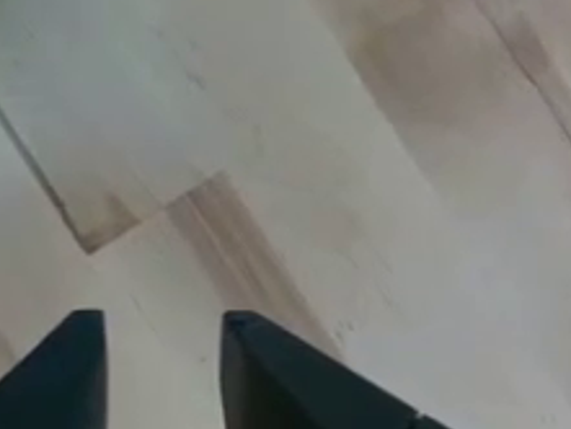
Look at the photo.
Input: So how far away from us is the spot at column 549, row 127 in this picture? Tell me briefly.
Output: 24.2 cm or so.
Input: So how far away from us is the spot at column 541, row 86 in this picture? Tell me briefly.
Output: 24.1 cm or so.
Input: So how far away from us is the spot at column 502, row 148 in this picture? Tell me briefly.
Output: 24.1 cm or so.
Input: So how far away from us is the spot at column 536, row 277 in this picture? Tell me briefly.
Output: 24.5 cm or so.
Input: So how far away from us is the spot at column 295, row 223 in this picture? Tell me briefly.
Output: 23.5 cm or so.
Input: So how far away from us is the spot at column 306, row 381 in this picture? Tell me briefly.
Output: 8.9 cm or so.
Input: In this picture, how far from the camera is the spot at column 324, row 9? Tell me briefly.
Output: 23.2 cm, roughly.
